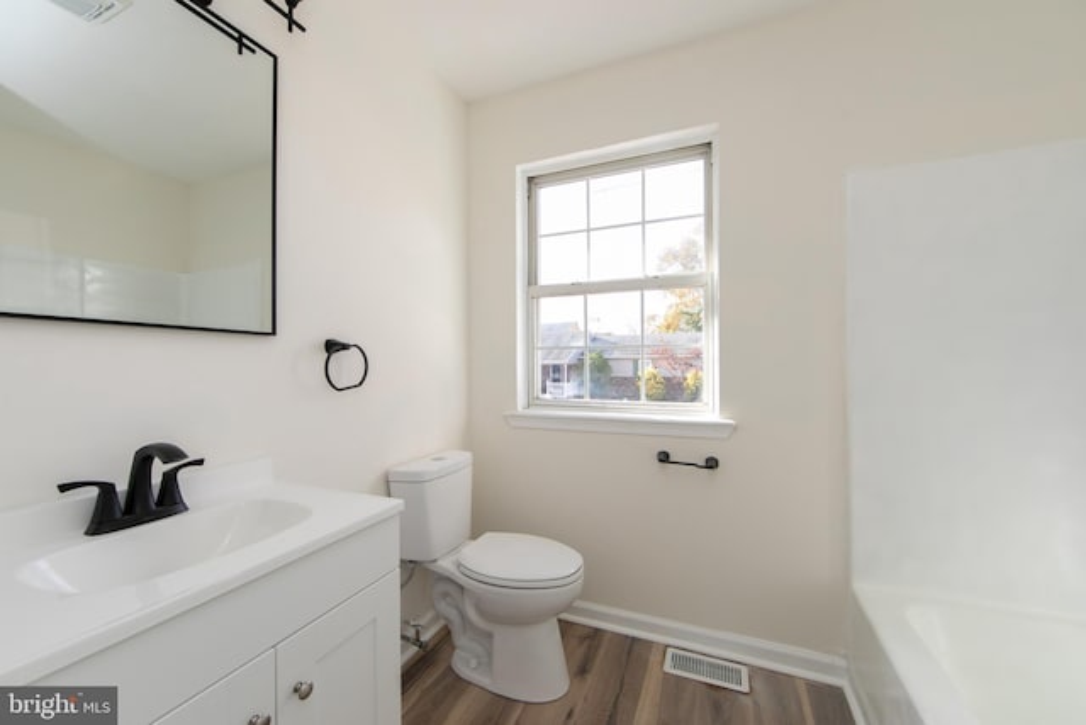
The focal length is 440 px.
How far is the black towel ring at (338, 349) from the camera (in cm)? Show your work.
Edges: (340, 340), (340, 392)
Real size: about 16.3 cm
Size in the image = 392 - 340 = 52 px
Distance from the camera = focal length * real size / size in the image = 440 * 16.3 / 52 = 137.9 cm
